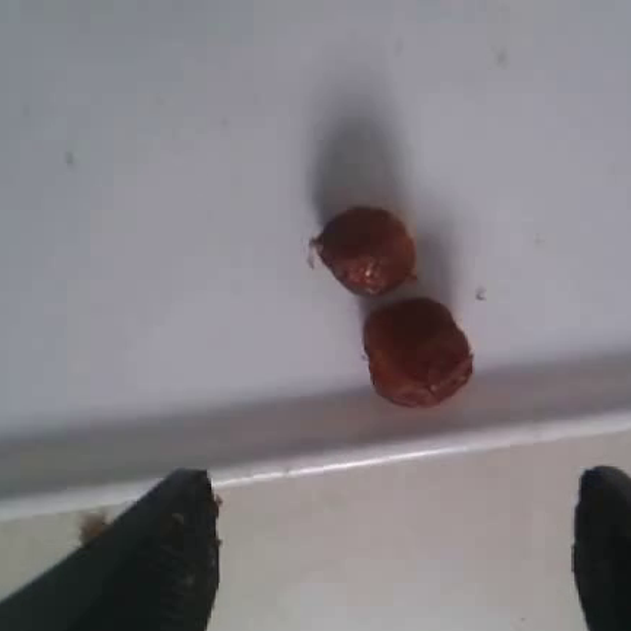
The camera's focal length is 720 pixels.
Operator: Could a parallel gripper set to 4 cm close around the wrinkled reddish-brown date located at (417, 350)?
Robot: yes
